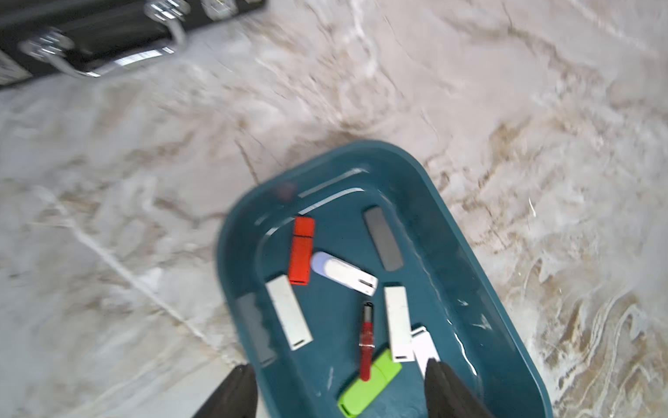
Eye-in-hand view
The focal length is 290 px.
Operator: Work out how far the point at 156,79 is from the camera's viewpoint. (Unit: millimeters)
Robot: 294 mm
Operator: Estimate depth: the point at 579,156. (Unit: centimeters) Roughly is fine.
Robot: 30 cm
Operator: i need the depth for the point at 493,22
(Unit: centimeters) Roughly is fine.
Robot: 33 cm
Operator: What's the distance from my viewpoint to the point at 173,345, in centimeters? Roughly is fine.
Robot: 24 cm
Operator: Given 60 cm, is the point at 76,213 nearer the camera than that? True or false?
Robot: true
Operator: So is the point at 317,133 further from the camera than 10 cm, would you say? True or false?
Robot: true
